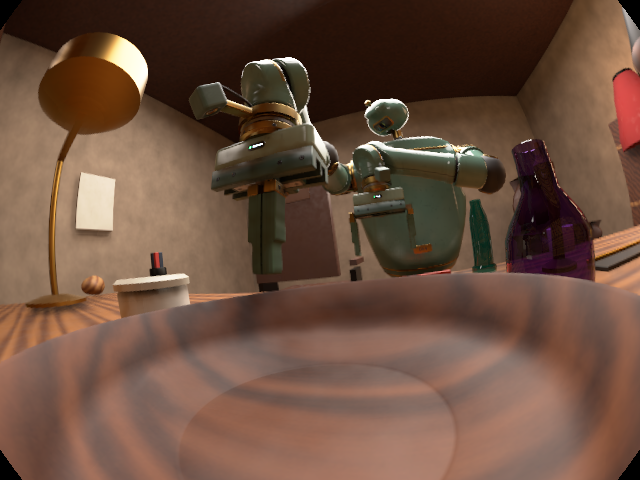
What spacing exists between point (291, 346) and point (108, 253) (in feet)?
7.14

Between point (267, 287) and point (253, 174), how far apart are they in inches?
61.47

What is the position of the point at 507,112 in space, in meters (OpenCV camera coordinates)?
(2.874, -1.954, 2.311)

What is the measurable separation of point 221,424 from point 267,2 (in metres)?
2.29

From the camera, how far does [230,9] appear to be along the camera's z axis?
1095 millimetres

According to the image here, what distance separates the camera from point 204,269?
2558mm

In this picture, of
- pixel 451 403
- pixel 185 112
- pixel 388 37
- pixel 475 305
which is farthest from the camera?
pixel 185 112

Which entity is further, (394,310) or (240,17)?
(240,17)

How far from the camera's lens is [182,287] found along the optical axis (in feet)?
0.79

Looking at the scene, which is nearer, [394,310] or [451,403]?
[451,403]

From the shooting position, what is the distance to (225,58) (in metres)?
1.66

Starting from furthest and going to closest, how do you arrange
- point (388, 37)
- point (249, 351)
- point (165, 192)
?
point (165, 192), point (388, 37), point (249, 351)

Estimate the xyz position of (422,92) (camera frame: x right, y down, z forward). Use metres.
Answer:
(1.437, -2.067, 2.548)

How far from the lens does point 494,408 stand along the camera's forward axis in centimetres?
5.5

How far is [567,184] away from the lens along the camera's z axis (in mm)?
1687

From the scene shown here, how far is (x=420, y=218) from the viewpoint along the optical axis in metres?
0.67

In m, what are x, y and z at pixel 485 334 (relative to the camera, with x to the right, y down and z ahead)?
(0.098, 0.056, 0.104)

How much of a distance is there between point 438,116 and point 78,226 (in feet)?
14.02

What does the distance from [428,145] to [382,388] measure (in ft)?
2.54

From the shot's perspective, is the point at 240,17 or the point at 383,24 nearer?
the point at 240,17

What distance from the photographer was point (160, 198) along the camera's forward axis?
6.653 feet

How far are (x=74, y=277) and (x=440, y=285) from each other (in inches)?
86.66

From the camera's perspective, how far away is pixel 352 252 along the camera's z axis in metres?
3.05
